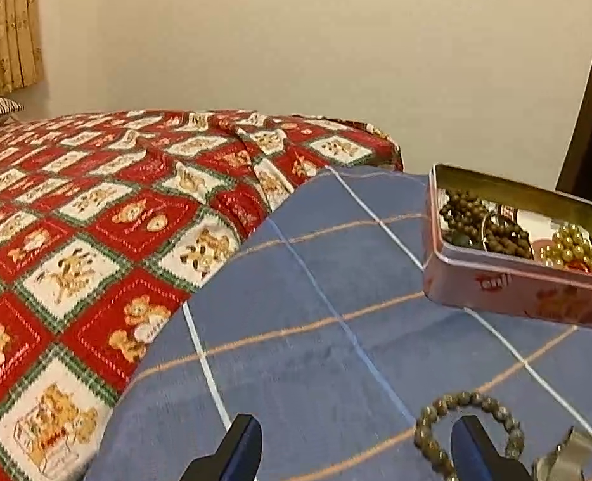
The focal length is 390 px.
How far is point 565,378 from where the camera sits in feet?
0.640

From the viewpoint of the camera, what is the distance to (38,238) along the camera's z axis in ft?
1.109

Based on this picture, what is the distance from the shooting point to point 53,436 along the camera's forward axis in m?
0.180

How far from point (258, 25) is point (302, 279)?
4.996ft

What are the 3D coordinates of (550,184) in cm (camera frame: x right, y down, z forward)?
(93.3, -25.9, 123.9)

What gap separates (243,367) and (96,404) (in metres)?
0.101

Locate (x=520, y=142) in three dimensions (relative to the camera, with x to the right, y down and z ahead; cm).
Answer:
(79.0, -39.8, 122.8)

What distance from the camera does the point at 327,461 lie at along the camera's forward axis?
0.527 ft

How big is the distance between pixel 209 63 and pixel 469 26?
3.588 feet

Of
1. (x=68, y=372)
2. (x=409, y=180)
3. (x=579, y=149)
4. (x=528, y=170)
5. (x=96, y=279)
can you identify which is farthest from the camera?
(x=528, y=170)

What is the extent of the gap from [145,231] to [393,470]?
0.287 meters

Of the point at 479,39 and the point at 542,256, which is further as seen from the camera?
the point at 479,39

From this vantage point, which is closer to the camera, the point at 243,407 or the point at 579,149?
the point at 243,407

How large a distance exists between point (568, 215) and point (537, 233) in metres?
0.049

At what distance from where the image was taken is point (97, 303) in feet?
0.875

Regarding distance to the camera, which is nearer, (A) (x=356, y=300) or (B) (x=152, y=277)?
(A) (x=356, y=300)

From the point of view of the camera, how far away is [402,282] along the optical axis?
277 millimetres

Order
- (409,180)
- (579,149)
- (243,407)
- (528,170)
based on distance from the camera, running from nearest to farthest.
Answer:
(243,407), (409,180), (579,149), (528,170)

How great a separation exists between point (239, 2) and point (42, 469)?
5.646ft

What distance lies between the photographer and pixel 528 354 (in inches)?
8.46

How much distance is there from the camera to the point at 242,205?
384 millimetres

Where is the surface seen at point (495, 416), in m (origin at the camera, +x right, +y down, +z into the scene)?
(0.109, 0.093, 0.177)

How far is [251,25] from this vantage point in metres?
1.472
